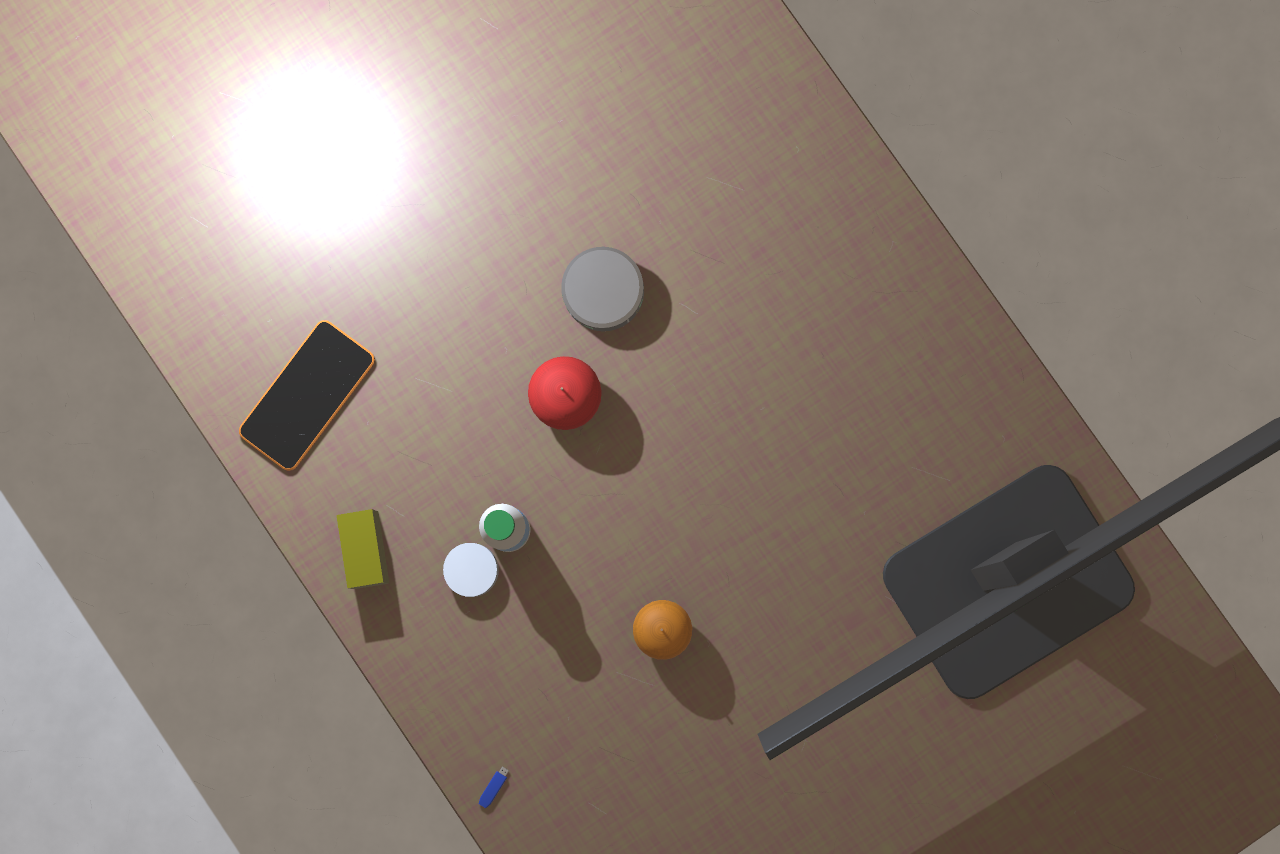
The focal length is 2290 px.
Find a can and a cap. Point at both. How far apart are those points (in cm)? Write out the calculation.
Can: at (602, 288), depth ≈ 236.9 cm
Cap: at (470, 569), depth ≈ 236.2 cm
Offset across the image ≈ 32.0 cm
Depth offset = 236.9 - 236.2 = 0.7 cm
Straight-line distance = sqrt(offset across the image^2 + depth offset^2) = sqrt(32.0^2 + 0.7^2) = 32.0 cm
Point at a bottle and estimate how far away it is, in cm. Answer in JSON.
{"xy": [504, 527], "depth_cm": 227.9}
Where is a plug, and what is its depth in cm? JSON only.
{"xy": [493, 787], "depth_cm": 235.5}
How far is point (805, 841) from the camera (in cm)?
234.4
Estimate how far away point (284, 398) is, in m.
2.397
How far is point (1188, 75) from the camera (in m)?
3.082
